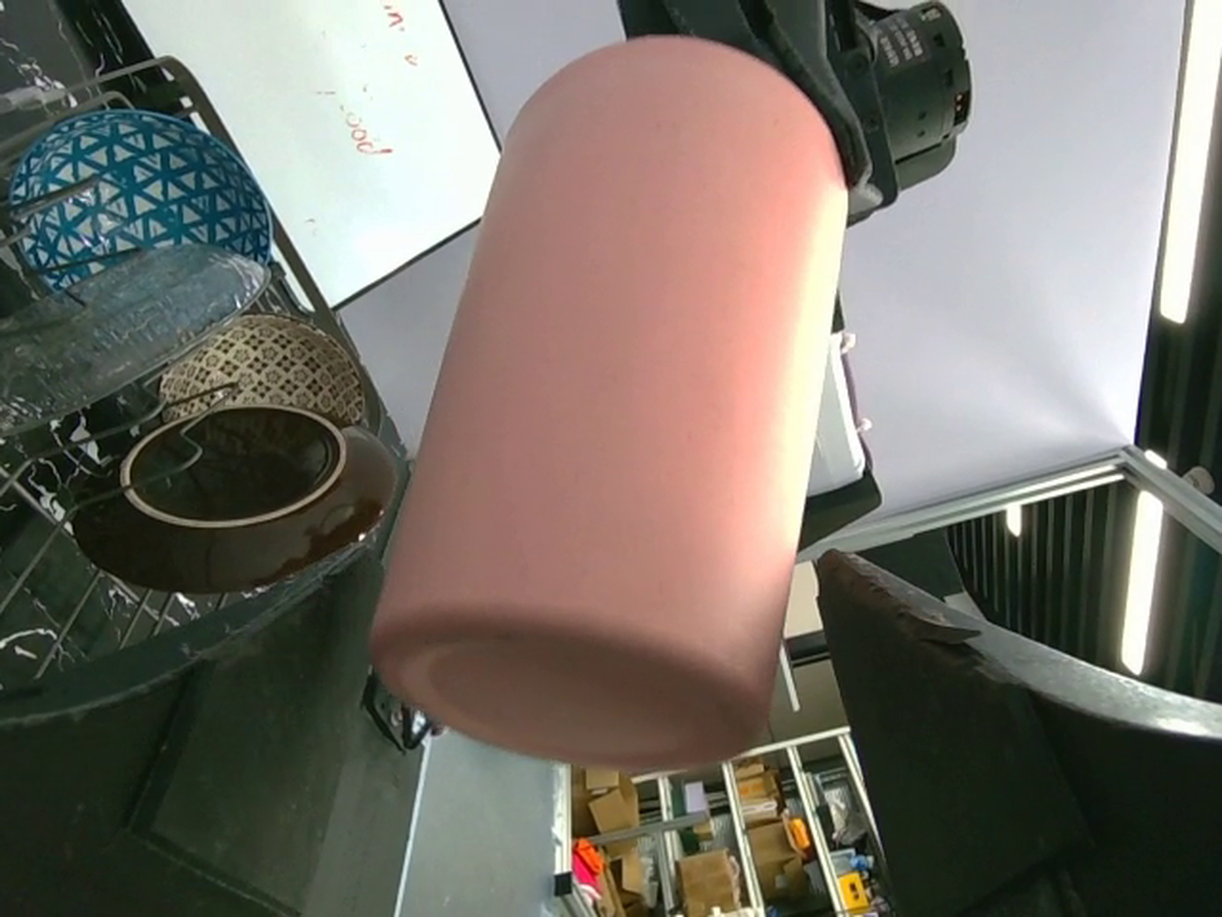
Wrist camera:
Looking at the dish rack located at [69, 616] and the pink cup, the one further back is the dish rack.
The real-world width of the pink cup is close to 7 cm.
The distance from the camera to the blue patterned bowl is 38 cm.
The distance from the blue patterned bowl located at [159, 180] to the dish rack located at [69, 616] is 23 cm.
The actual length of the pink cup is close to 14 cm.
